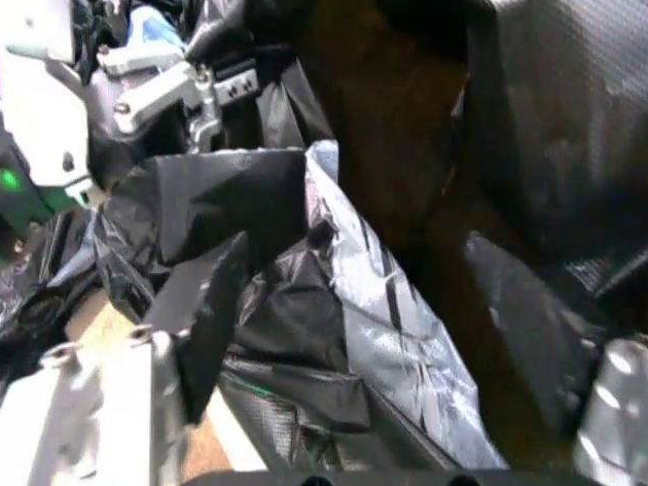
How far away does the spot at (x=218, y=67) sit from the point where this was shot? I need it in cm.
19.3 centimetres

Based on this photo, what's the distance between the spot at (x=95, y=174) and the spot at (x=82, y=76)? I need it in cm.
3.5 centimetres

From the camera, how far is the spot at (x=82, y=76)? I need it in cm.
15.8 centimetres

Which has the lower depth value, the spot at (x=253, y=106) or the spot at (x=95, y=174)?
the spot at (x=95, y=174)

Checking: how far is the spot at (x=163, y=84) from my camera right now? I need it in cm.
16.4 centimetres

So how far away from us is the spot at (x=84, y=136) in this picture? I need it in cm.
15.7 centimetres

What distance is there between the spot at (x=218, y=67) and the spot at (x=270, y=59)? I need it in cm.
3.5 centimetres

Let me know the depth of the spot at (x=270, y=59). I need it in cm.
21.3 centimetres

